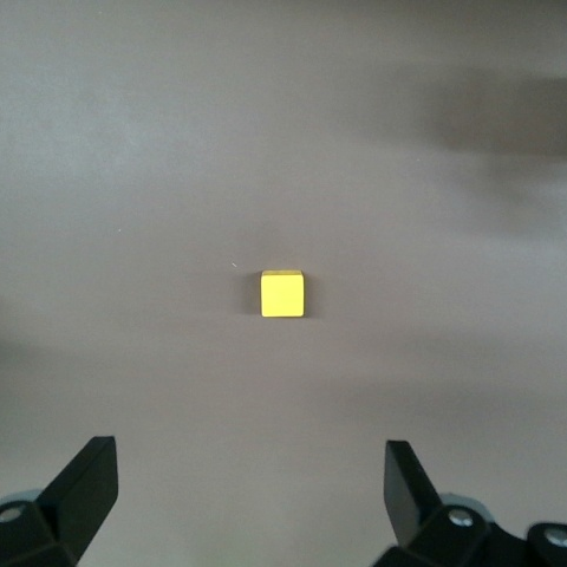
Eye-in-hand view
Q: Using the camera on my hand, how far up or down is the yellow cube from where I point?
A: up by 18 mm
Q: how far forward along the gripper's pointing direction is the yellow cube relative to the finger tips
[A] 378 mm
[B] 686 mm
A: [A] 378 mm
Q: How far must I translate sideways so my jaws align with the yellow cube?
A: right by 9 mm
